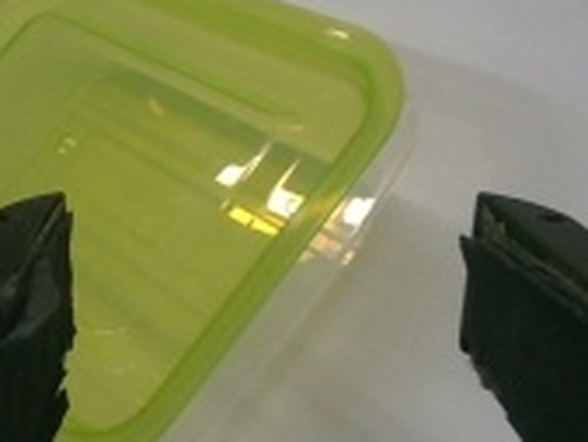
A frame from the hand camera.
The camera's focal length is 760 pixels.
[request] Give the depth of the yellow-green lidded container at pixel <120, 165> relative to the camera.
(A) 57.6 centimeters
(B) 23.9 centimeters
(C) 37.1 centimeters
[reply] B
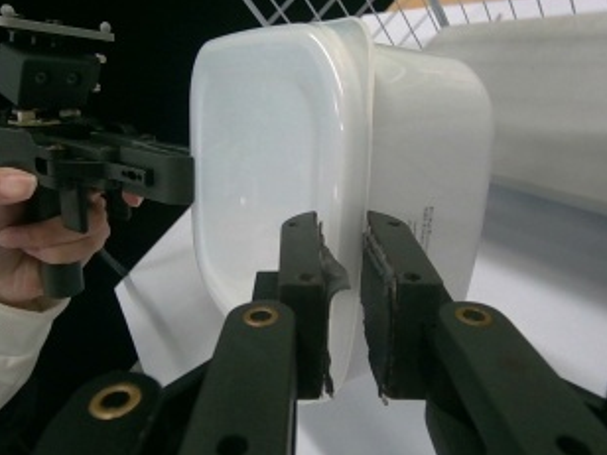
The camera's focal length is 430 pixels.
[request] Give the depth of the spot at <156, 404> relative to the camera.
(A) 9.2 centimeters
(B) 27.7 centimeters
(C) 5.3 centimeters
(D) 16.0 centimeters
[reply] C
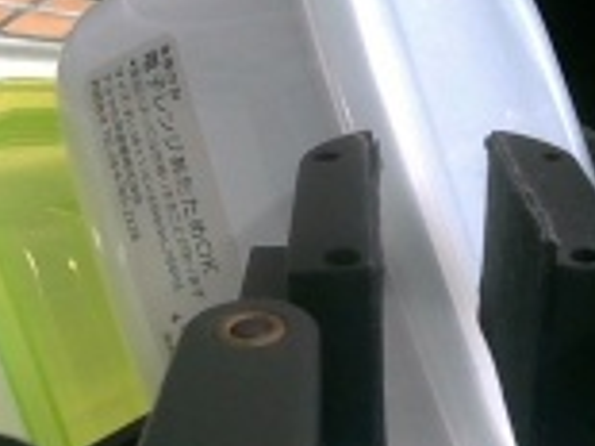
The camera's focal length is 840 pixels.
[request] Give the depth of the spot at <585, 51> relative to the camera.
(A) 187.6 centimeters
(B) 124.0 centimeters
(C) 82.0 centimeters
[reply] B
